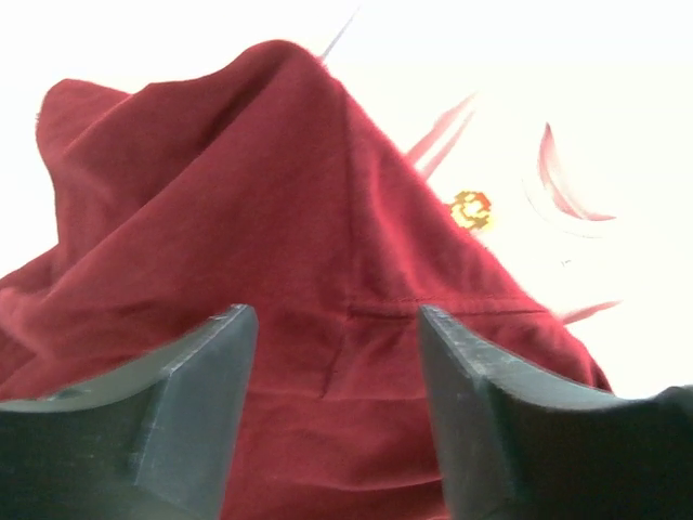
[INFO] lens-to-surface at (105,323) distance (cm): 16.2
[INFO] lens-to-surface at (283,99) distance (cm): 14.7
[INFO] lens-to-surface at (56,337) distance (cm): 16.6
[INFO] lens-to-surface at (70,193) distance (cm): 17.5
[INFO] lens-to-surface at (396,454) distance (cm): 18.4
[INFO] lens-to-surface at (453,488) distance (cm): 10.3
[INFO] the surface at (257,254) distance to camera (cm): 16.0
